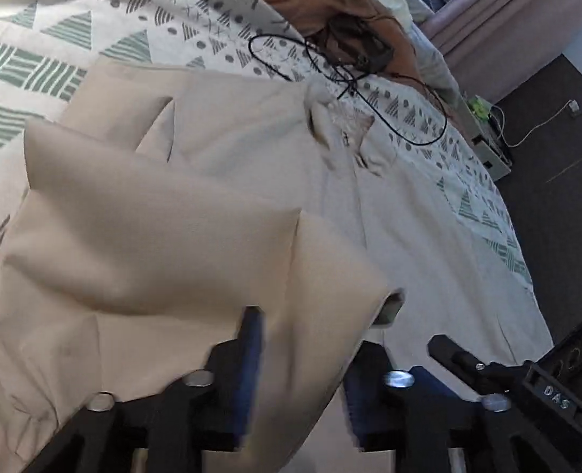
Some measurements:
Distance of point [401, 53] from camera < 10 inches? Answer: No
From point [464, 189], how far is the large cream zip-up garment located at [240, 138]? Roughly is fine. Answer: Point [464, 189] and the large cream zip-up garment located at [240, 138] are 20 inches apart.
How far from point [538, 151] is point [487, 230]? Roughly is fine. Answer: Measured point to point, point [487, 230] and point [538, 151] are 53 inches apart.
